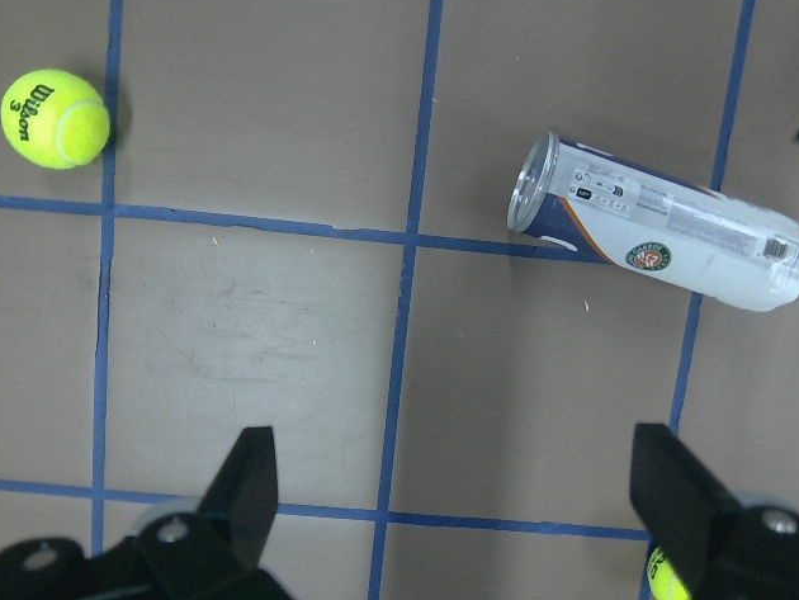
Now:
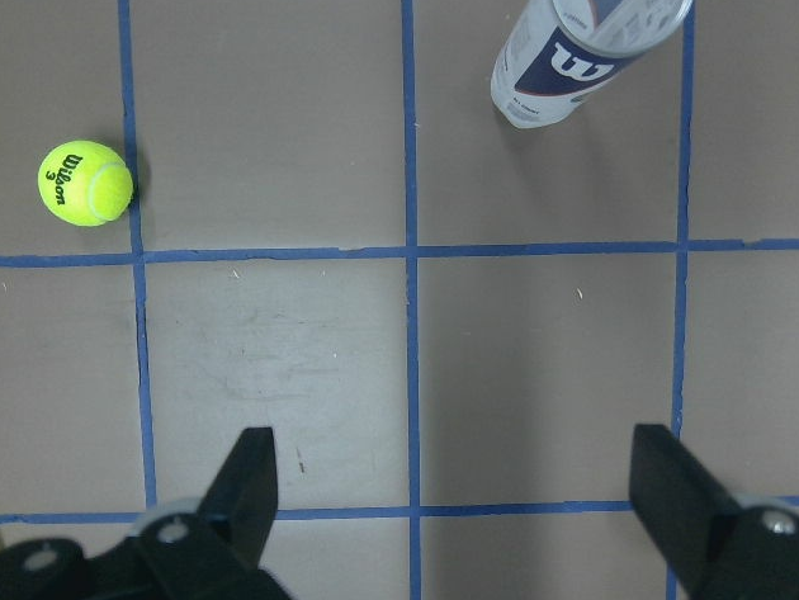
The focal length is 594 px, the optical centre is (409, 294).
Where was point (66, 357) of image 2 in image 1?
[17, 310]
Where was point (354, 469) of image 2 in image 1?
[322, 466]
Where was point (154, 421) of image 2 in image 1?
[108, 391]
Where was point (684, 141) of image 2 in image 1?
[719, 155]
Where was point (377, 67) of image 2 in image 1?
[397, 30]
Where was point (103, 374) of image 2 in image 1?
[57, 334]
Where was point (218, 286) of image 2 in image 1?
[195, 251]
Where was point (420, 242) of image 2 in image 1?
[421, 230]
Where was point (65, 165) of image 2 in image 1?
[33, 96]
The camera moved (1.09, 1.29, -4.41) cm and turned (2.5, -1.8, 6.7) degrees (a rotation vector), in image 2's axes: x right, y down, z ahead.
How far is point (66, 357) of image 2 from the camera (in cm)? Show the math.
Same point in image 1: (17, 310)
Lens distortion: small
Corrected for the turn = (17, 310) rotated by (-2.5, 1.8, -6.7) degrees = (48, 379)
Disparity in y = 379 - 357 = 22 px
Pixels from centre = 379 - 294 = 85 px
Depth = (focal length * move down - pixels from centre * move ahead) / disparity = (594 * 1.29 - 85 * (-4.41)) / 22 = (766.26 - (-374.85)) / 22 = 1141.11 / 22 = 51.9 cm
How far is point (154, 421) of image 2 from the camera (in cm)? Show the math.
Same point in image 1: (108, 391)
Lens distortion: small
Corrected for the turn = (108, 391) rotated by (-2.5, 1.8, -6.7) degrees = (143, 449)
Disparity in y = 449 - 421 = 28 px
Pixels from centre = 449 - 294 = 155 px
Depth = (focal length * move down - pixels from centre * move ahead) / disparity = (594 * 1.29 - 155 * (-4.41)) / 28 = (766.26 - (-683.55)) / 28 = 1449.81 / 28 = 51.8 cm
